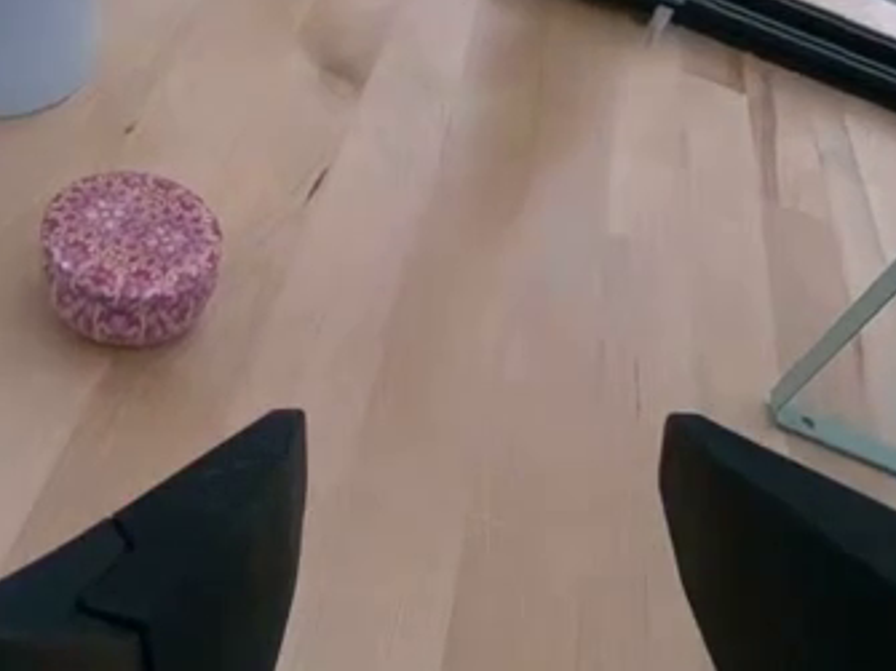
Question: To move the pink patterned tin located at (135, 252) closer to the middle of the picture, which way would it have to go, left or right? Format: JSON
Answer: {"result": "right"}

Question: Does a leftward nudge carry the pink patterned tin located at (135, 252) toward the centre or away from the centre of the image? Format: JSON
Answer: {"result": "away from the centre"}

